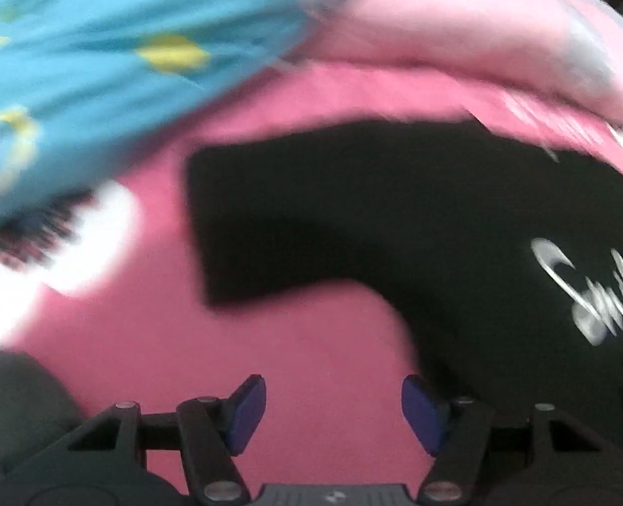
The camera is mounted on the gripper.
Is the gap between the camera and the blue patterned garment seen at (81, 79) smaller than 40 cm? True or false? True
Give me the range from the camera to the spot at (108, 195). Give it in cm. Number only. 26.2
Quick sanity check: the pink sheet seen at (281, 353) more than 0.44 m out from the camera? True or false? False
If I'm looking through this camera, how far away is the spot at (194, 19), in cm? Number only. 27.5
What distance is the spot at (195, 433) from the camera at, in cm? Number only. 7.8
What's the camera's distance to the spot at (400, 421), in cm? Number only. 17.2
